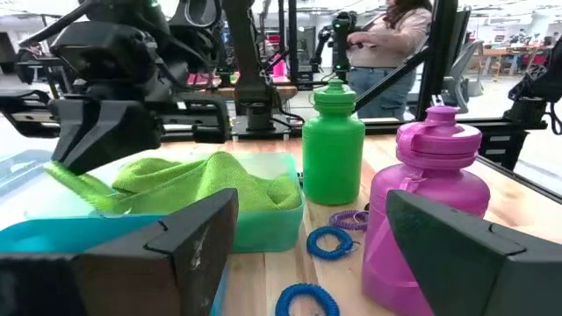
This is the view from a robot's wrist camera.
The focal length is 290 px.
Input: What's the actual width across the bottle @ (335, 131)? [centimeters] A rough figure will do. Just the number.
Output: 8
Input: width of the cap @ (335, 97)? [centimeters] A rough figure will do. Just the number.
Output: 6
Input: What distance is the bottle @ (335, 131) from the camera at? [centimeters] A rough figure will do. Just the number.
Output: 38
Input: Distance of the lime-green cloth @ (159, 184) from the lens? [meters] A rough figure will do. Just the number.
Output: 0.38
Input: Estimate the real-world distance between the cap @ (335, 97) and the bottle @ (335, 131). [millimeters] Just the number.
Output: 46
